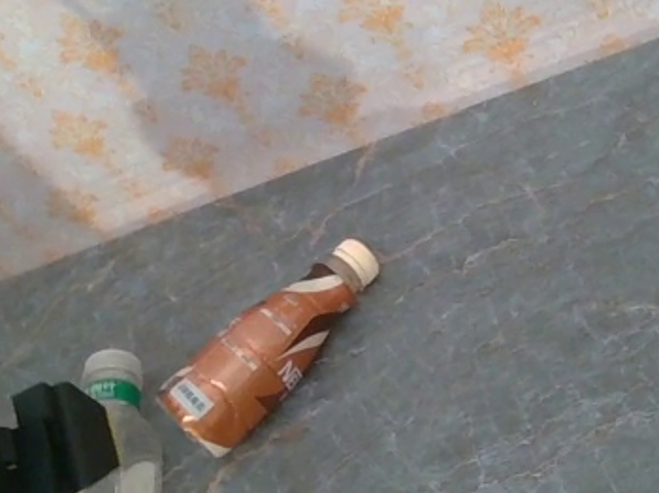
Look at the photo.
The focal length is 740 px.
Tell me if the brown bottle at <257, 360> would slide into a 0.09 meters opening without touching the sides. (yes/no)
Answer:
yes
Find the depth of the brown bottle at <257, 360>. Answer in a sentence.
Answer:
Seen from the camera, the brown bottle at <257, 360> lies at a depth of 45 centimeters.
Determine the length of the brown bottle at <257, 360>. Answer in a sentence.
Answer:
The object referred to as the brown bottle at <257, 360> is roughly 16 centimeters long.
